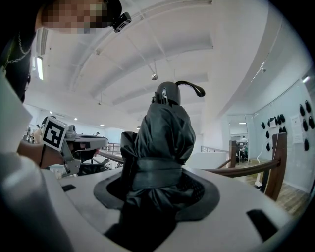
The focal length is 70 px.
In this photo, of the surface at <98, 88> and the surface at <123, 74>, the one closer to the camera is the surface at <123, 74>.
Depth comparison of the surface at <199, 78> and the surface at <225, 146>: the farther is the surface at <199, 78>.
As the crow flies, the surface at <123, 74> to the surface at <97, 81> is 125 cm.
The range from the camera to the surface at <97, 81> is 236 cm.
